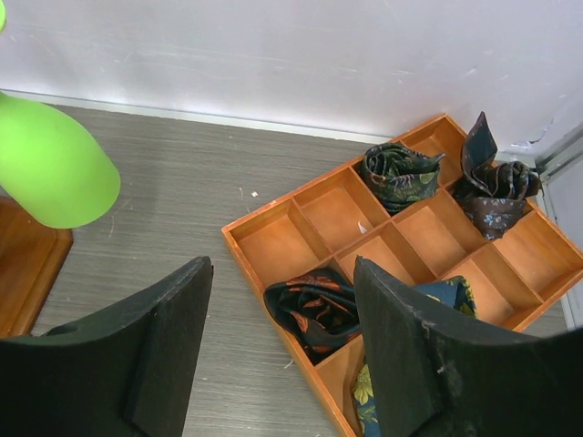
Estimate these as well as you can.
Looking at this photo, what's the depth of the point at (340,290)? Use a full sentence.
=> The camera's distance to the point at (340,290) comes out to 33.6 cm.
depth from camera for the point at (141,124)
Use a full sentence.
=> The photo places the point at (141,124) at a depth of 49.8 cm.
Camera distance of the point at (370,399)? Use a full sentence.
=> From the lens, the point at (370,399) is about 34.1 cm away.
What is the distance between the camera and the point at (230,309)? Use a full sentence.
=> From where the picture was taken, the point at (230,309) is about 40.1 cm away.
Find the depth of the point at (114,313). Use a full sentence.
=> From the viewpoint of this photo, the point at (114,313) is 8.7 cm away.
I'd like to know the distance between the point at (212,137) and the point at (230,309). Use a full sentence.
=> A string stretched from the point at (212,137) to the point at (230,309) would measure 24.0 cm.
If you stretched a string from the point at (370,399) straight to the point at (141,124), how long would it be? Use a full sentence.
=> The Euclidean distance from the point at (370,399) to the point at (141,124) measures 44.6 cm.
